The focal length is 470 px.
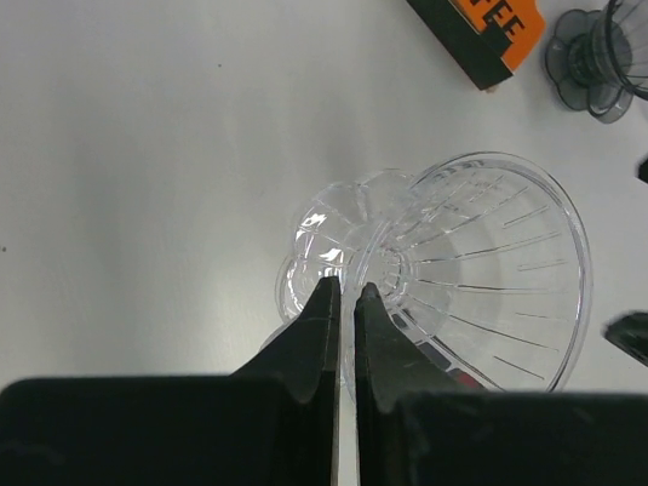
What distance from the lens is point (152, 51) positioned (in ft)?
1.101

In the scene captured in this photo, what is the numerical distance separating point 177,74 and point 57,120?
86mm

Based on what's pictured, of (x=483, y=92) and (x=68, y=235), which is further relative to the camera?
(x=483, y=92)

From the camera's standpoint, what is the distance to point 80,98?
32.7cm

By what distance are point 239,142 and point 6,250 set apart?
0.172 metres

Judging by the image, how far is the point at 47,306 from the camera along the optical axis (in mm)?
332

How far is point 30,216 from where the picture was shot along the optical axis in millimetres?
325

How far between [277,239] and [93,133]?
0.149 meters

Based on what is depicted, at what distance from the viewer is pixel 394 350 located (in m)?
0.090

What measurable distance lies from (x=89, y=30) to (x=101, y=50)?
0.014 meters

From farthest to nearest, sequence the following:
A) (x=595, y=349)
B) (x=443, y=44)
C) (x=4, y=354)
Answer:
(x=595, y=349) > (x=443, y=44) > (x=4, y=354)

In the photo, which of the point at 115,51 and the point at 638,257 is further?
the point at 638,257

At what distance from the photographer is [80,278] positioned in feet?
1.101

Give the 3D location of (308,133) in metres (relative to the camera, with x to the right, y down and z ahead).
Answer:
(-0.012, -0.085, 0.369)

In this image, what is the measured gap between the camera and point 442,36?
0.384 m

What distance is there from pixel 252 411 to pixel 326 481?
0.128 ft

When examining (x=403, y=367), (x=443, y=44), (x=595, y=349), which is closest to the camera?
(x=403, y=367)

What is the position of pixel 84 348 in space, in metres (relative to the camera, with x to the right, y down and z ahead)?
(-0.169, 0.074, 0.340)

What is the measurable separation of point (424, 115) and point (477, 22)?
83 mm

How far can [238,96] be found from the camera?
1.160 ft

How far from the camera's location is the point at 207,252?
14.04 inches

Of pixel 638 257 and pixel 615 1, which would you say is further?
pixel 638 257

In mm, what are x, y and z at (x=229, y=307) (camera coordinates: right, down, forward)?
(-71, 49, 364)
